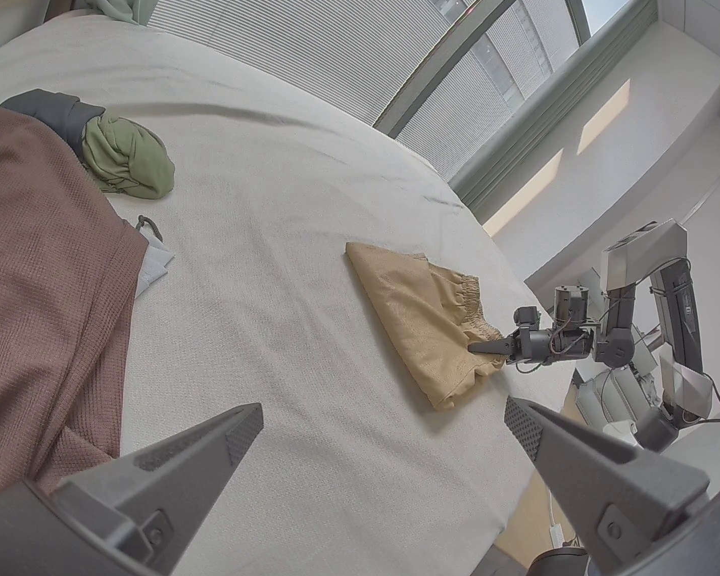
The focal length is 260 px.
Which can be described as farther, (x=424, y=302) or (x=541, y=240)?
(x=541, y=240)

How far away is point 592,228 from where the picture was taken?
5.010ft

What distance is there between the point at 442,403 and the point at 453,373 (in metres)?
0.038

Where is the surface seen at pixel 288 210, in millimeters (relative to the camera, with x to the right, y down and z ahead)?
(-105, -112, 369)

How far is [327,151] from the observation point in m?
0.598

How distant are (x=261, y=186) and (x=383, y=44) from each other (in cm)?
127.0

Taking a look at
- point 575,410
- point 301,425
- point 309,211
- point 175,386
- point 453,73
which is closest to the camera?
point 175,386

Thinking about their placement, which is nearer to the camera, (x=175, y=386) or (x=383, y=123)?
(x=175, y=386)

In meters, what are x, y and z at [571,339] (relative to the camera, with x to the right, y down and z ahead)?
(0.327, 0.085, 0.331)

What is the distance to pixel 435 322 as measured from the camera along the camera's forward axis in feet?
1.106

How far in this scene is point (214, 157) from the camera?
0.336 metres

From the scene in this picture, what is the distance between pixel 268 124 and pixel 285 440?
1.940 ft

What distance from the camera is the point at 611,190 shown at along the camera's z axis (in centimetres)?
133.1

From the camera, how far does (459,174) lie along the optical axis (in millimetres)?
1786

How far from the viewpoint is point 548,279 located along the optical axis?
208.6cm

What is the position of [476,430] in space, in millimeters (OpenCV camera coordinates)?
(157, 198, 314)

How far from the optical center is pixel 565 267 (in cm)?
198.0

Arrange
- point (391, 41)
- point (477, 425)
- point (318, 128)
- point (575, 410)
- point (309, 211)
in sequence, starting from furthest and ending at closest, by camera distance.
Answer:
point (575, 410)
point (391, 41)
point (318, 128)
point (309, 211)
point (477, 425)

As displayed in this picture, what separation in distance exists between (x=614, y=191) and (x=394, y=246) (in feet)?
6.719

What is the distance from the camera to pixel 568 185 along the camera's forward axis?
1562 millimetres

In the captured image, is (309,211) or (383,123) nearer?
(309,211)

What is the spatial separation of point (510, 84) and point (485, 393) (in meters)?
1.917

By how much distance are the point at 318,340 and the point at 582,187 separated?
225.1 centimetres
